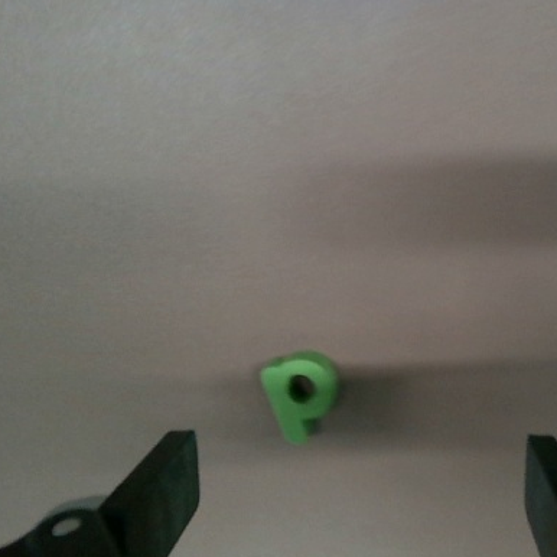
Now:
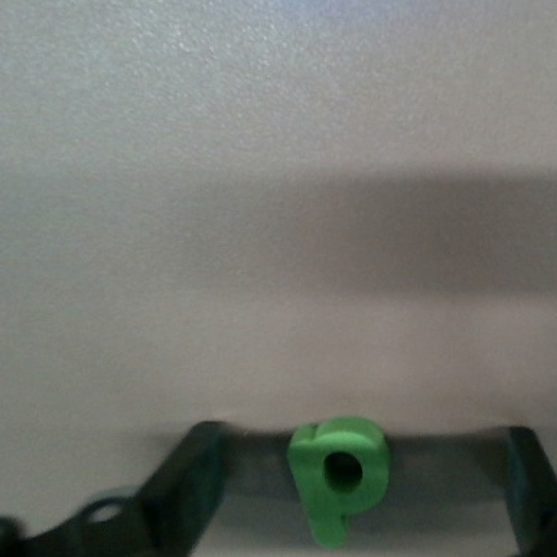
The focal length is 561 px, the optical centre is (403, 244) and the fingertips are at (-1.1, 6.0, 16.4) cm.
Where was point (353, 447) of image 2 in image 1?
[310, 371]
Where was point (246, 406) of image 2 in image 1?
[231, 346]
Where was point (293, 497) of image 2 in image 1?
[270, 410]
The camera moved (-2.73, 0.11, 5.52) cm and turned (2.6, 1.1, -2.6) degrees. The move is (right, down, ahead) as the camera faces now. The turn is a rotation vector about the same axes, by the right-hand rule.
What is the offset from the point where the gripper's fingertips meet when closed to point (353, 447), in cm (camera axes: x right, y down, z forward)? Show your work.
Same point in image 1: (310, 371)
Lens distortion: small
With the camera's turn undone = (310, 371) rotated by (-2.6, -1.1, 2.6) degrees = (291, 394)
Disparity in x = 291 - 353 = -62 px
Pixels from centre = 291 - 403 = -112 px
Depth = (focal length × move right - pixels from centre × move ahead) / disparity = (561 × (-2.73) - (-112) × 5.52) / (-62) = (-1531.53 - (-618.24)) / (-62) = -913.29 / (-62) = 14.7 cm
Right of the camera = (x - centre x) × depth / focal length = (353 - 403) × 14.7 / 561 = -1.3 cm
Down from the camera = (y - centre y) × depth / focal length = (447 - 244) × 14.7 / 561 = 5.3 cm
From the fingertips = (right, down, depth) - fingertips = (-1.3, 5.3, 14.7) - (-1.1, 6.0, 16.4) = (-0.2, -0.7, -1.7) cm
Between the fingers? yes
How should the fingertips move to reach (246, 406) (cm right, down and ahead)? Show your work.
Same point in image 1: (231, 346)
Lens distortion: small
With the camera's turn undone = (231, 346) rotated by (-2.6, -1.1, 2.6) degrees = (212, 365)
Disparity in y = 365 - 406 = -41 px
Pixels from centre = 365 - 244 = 121 px
Depth = (focal length × move down - pixels from centre × move ahead) / disparity = (561 × 0.11 - 121 × 5.52) / (-41) = (61.71 - 667.92) / (-41) = -606.21 / (-41) = 14.8 cm
Right of the camera = (x - centre x) × depth / focal length = (246 - 403) × 14.8 / 561 = -4.1 cm
Down from the camera = (y - centre y) × depth / focal length = (406 - 244) × 14.8 / 561 = 4.3 cm
From the fingertips = (right, down, depth) - fingertips = (-4.1, 4.3, 14.8) - (-1.1, 6.0, 16.4) = (-3.0, -1.7, -1.6) cm
Between the fingers? no
